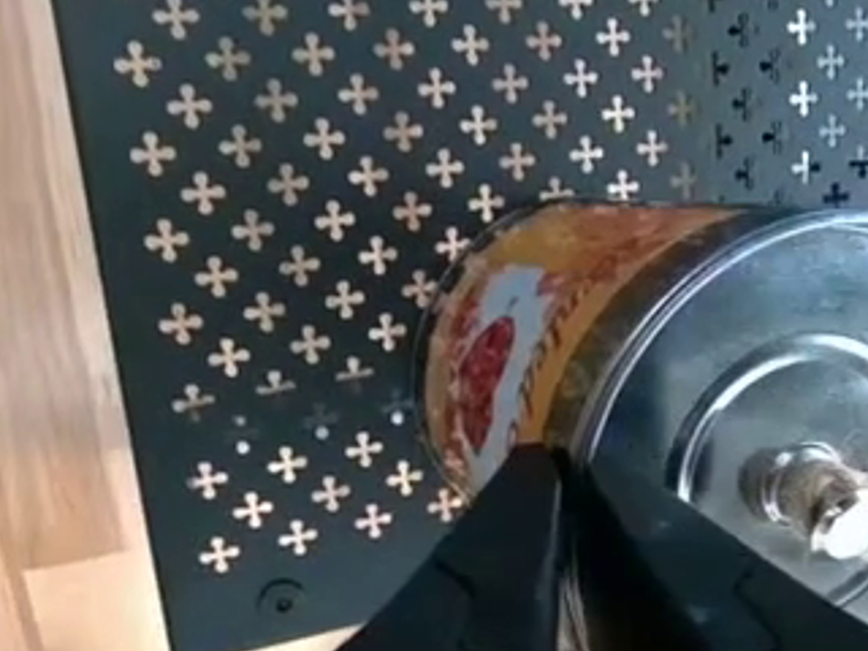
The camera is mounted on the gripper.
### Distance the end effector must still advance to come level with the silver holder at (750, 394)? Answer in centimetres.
1.0 cm.

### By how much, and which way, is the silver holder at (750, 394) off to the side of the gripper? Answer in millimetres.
23 mm right.

